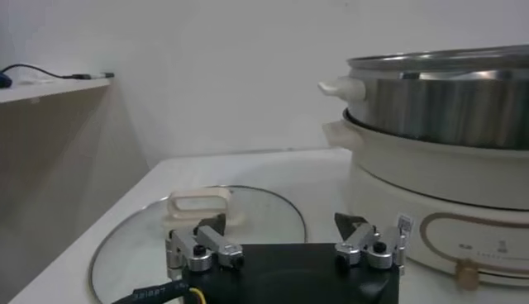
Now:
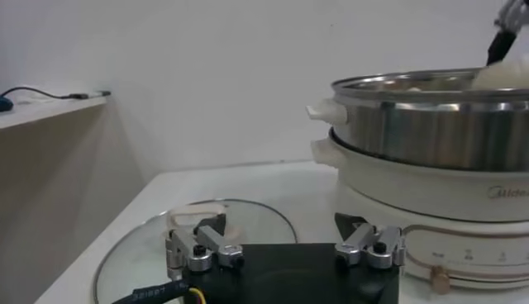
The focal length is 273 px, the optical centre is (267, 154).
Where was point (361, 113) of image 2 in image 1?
[380, 87]
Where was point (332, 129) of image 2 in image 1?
[347, 110]
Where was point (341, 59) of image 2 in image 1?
[356, 41]
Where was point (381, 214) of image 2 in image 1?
[399, 201]
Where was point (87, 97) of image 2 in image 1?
[89, 77]
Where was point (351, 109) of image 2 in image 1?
[370, 84]
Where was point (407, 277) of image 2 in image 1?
[430, 270]
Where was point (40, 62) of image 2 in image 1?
[42, 41]
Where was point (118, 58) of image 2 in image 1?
[122, 38]
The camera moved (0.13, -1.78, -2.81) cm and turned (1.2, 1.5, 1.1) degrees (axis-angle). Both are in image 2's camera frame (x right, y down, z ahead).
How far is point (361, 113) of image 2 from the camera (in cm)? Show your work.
In image 1: (380, 87)
Lens distortion: small
Without the rotation = (380, 87) rotated by (-1.2, -1.5, -1.1) degrees = (370, 92)
Shift in y = 92 - 113 = -21 px
Pixels from centre = 92 - 154 = -62 px
Depth = (focal length * move down - pixels from centre * move ahead) / shift = (273 * (-1.78) - (-62) * (-2.81)) / (-21) = (-485.94 - 174.22) / (-21) = -660.16 / (-21) = 31.4 cm
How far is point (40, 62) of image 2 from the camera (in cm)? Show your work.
In image 1: (42, 41)
Lens distortion: small
Without the rotation = (42, 41) rotated by (-1.2, -1.5, -1.1) degrees = (30, 50)
Shift in y = 50 - 62 = -12 px
Pixels from centre = 50 - 154 = -104 px
Depth = (focal length * move down - pixels from centre * move ahead) / shift = (273 * (-1.78) - (-104) * (-2.81)) / (-12) = (-485.94 - 292.24) / (-12) = -778.18 / (-12) = 64.8 cm
